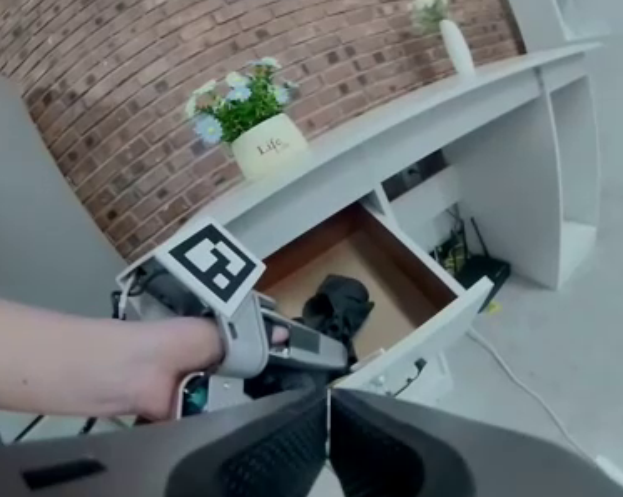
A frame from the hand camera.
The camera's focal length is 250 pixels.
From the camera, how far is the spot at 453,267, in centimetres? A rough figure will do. 98 cm, roughly.
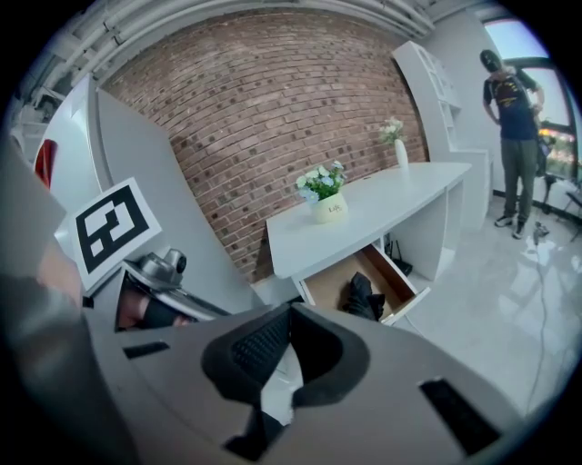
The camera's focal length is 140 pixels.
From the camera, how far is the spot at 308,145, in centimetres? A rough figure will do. 78 cm, roughly.
